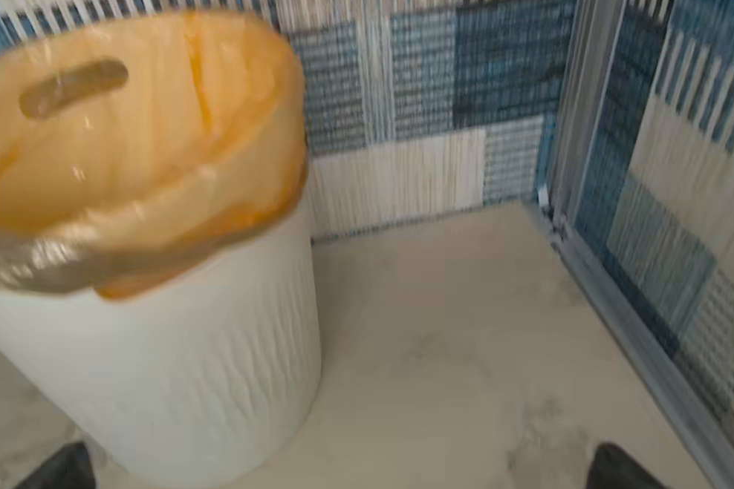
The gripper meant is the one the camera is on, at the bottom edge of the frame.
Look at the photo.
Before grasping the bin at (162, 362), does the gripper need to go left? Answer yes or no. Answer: Yes.
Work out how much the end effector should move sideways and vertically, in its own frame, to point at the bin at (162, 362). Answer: Left: 111 mm; down: 129 mm.
